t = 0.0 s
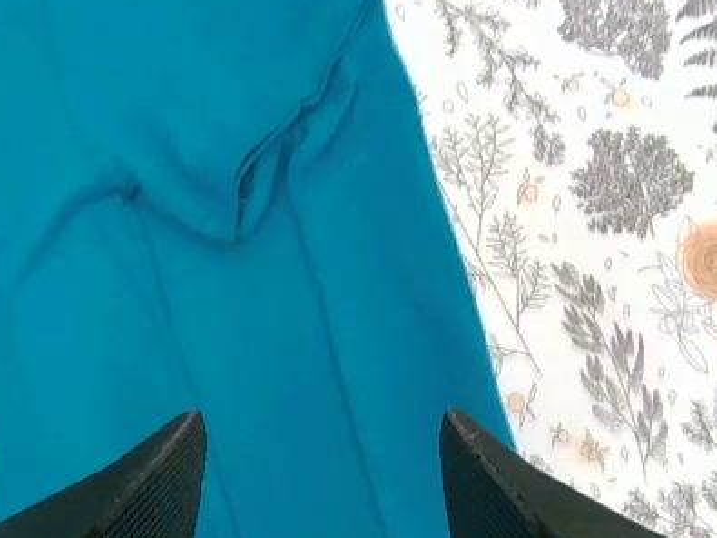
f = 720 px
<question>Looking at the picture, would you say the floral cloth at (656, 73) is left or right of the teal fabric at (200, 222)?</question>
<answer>right</answer>
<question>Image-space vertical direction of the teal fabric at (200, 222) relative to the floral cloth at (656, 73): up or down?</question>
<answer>down</answer>
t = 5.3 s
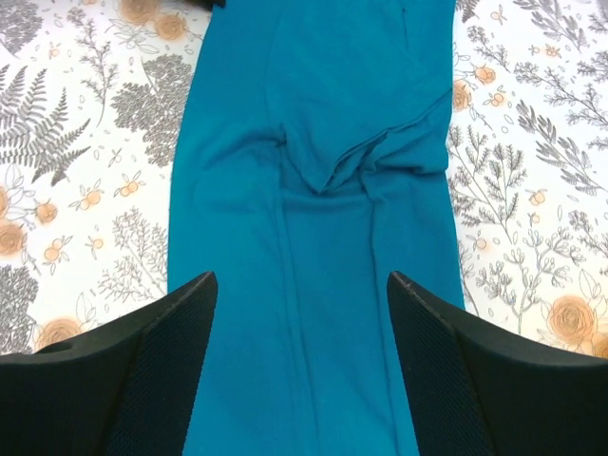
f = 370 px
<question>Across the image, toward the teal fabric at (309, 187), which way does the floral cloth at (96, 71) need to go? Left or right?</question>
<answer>right</answer>
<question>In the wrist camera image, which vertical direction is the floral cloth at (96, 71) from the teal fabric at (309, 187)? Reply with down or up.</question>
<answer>up</answer>
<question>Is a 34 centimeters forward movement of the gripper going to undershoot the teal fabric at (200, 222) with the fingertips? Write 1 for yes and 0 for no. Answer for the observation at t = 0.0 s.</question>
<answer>0</answer>
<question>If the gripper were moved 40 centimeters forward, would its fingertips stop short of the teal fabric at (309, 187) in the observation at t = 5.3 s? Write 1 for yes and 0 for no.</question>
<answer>0</answer>
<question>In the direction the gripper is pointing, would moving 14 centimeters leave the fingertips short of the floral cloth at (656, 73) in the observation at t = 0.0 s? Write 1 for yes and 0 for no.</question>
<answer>1</answer>
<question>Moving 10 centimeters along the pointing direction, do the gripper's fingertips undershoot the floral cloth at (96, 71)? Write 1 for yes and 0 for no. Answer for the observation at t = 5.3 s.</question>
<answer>1</answer>
